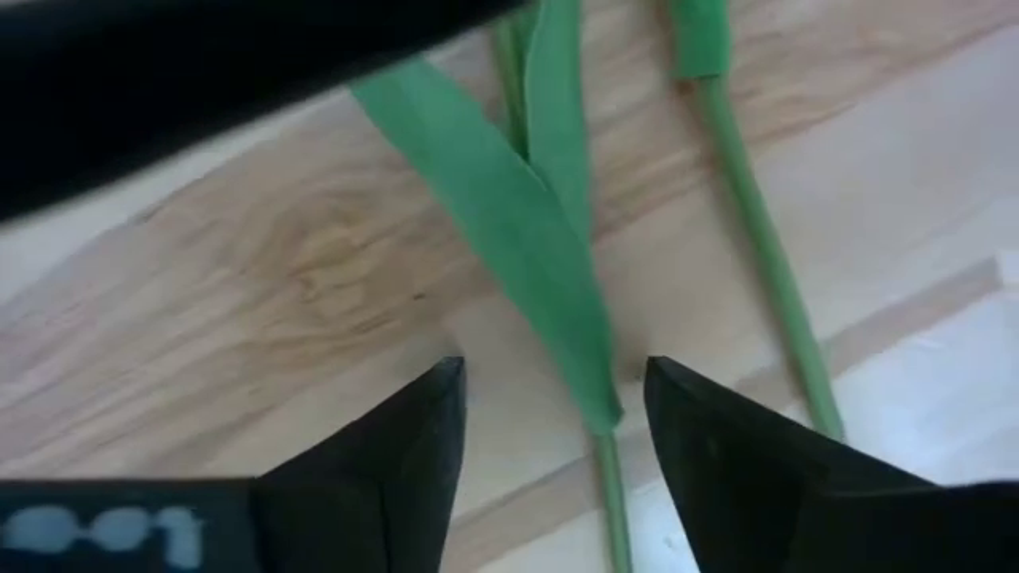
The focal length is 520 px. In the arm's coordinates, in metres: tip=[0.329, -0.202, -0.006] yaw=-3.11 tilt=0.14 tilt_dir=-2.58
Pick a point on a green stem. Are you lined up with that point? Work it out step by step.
Green stem: at (712, 89)
Where the gripper would land: (560, 381)
Gap right in the image ≈ 0.028 m
Gap up in the image ≈ 0.059 m
Image right, in the arm's axes = (cos(yaw), sin(yaw)) = (cos(-3.11), sin(-3.11)) = (-1.000, -0.032)
Image up, in the arm's axes = (-sin(yaw), cos(yaw)) = (0.032, -1.000)
Move = gap right * image right + gap up * image up = 0.028 * (-1.000, -0.032) + 0.059 * (0.032, -1.000) = (-0.026, -0.060) m
Goal = tip + move = (0.329, -0.202) + (-0.026, -0.060) = (0.303, -0.262) m
Length of the move = sqrt((-0.026)^2 + (-0.060)^2) = 0.065 m
Lined up (within 0.02 m)? 0.065 >= 0.02, so no
